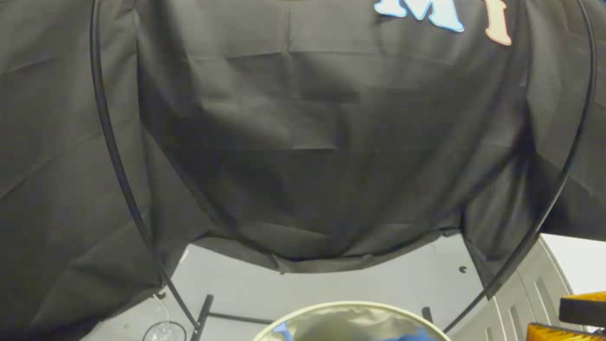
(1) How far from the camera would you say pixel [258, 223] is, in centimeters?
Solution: Somewhere near 102.8 cm.
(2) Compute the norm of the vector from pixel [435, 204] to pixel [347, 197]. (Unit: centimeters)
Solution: About 33.7 cm.
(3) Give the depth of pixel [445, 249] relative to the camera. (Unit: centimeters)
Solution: Depth: 112.5 cm.
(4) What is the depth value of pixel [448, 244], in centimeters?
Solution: Estimated at 114.2 cm.
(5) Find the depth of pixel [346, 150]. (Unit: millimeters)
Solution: I'd estimate 865 mm.
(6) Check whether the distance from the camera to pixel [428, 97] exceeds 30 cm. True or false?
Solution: True
